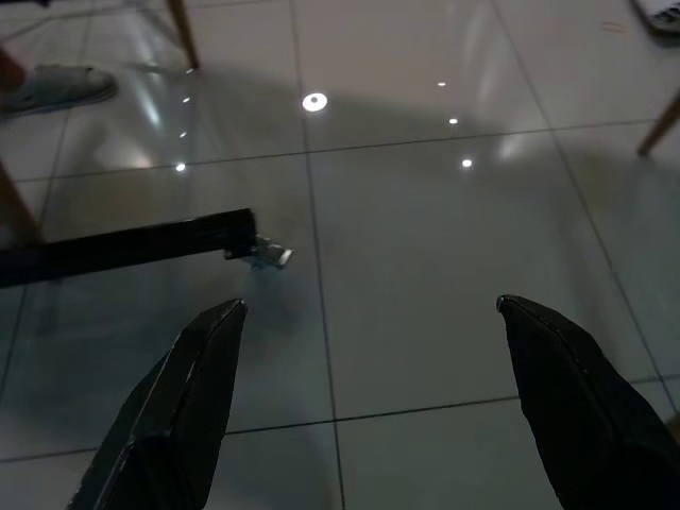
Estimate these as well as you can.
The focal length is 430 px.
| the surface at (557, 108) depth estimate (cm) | 107.4 |
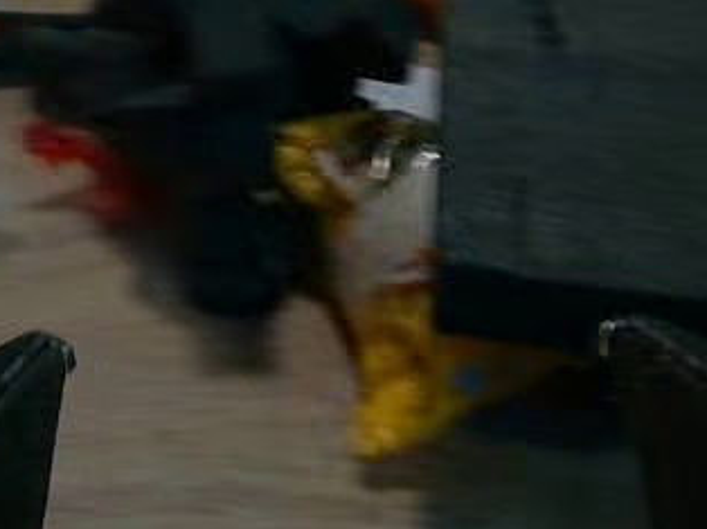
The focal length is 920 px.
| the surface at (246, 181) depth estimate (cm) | 25.2 |
